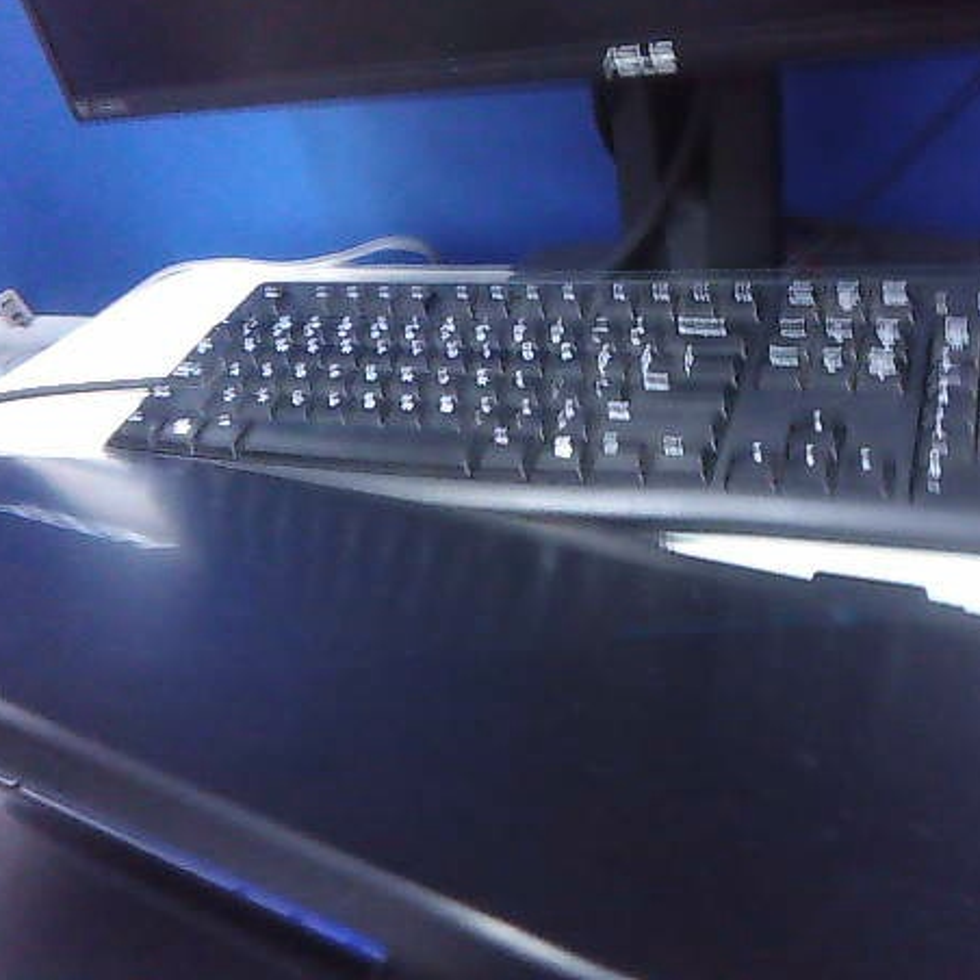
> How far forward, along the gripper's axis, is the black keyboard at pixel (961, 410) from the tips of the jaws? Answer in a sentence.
Along the tool axis, the black keyboard sits beyond the tool tip by 25.5 centimetres.
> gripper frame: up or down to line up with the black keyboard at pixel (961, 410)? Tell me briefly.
It's down in the gripper's frame.
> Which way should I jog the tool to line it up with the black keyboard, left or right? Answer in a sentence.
Compared with the jaws, the black keyboard is off to the right.
